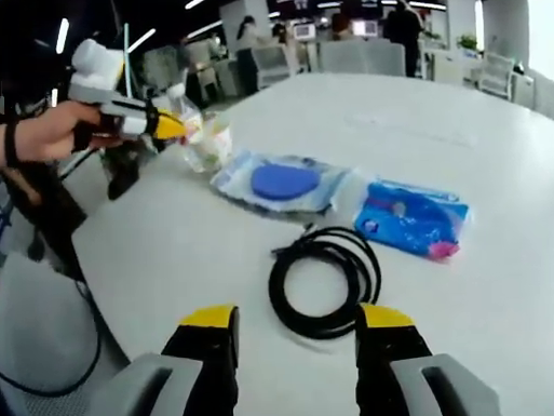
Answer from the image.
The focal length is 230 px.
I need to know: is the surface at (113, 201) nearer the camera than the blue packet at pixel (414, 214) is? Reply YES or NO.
NO

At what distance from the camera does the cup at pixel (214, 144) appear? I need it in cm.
37.1 centimetres

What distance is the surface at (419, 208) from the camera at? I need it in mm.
232 millimetres

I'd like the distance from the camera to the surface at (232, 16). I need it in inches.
118.9 inches

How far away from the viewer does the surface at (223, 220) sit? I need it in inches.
12.5 inches

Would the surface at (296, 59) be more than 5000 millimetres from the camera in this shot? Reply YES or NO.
NO

